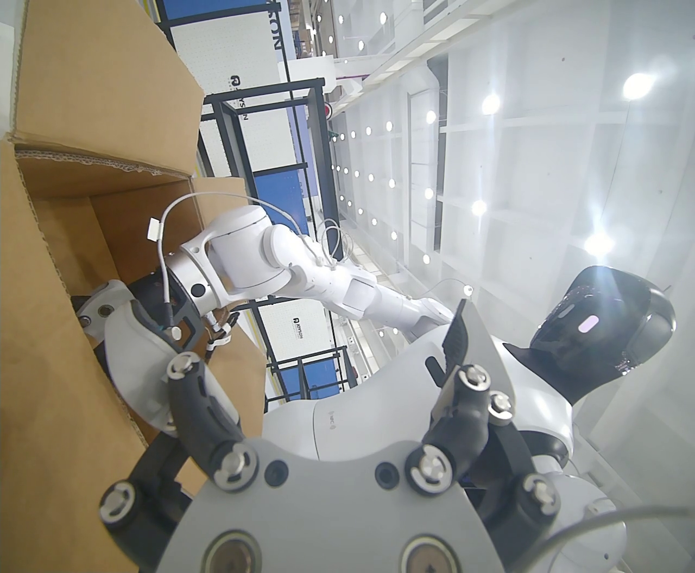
How far does the camera sit from the point at [582, 207]? Report lengths in cm. 378 cm.
Looking at this photo, what's the depth of the point at [589, 131]? Report lengths in cm. 335 cm.
Estimate the distance between the camera and the point at [583, 184]. Report lengths in cm. 365 cm.
I need to know: is the point at [421, 83] over 310 cm from the camera? Yes.
Say the depth of the point at [376, 85]. Report lengths in cm. 685 cm.
camera to the point at [568, 273] distance pls
Report lengths in cm. 397 cm.
Need depth of the point at [584, 48] from the camera. Report lengths in cm. 303 cm.
